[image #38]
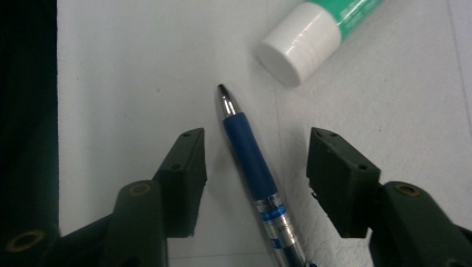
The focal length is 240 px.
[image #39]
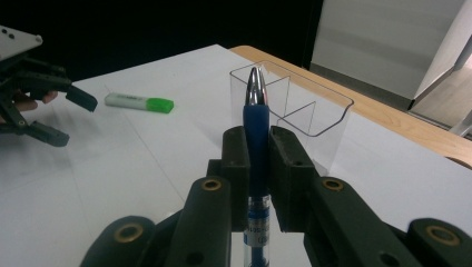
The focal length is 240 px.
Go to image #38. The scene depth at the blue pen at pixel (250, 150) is 10.6 centimeters.
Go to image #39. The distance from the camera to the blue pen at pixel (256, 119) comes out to 9.4 centimeters.
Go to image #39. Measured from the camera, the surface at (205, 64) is 53.8 centimeters away.
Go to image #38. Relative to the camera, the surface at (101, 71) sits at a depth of 12.1 centimeters.
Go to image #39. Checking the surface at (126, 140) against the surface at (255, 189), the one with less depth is the surface at (255, 189).
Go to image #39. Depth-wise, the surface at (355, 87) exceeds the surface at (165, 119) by 133.7 centimeters.
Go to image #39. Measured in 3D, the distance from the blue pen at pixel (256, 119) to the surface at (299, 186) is 3.2 centimeters.
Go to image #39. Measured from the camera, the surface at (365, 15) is 148.0 centimeters away.
